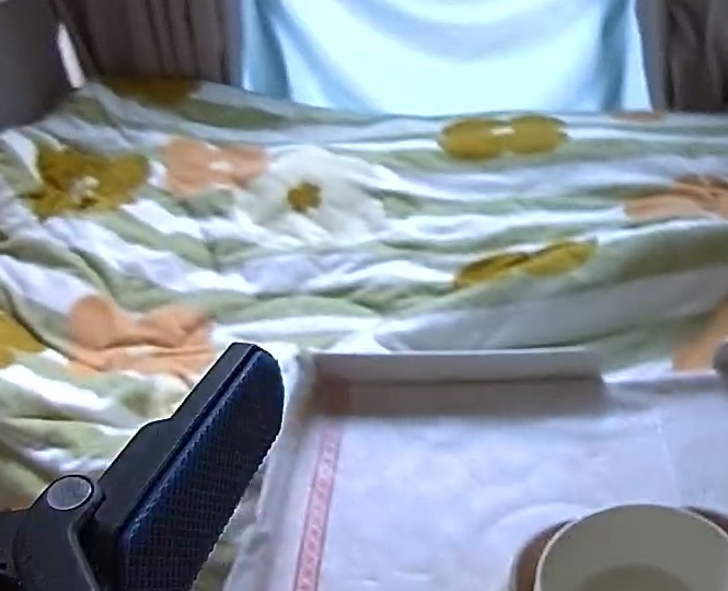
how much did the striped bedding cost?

Can't tell from a photo

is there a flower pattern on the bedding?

Yes, large flowers

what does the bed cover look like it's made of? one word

Fabric

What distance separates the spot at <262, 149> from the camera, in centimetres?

about 138.0 centimetres

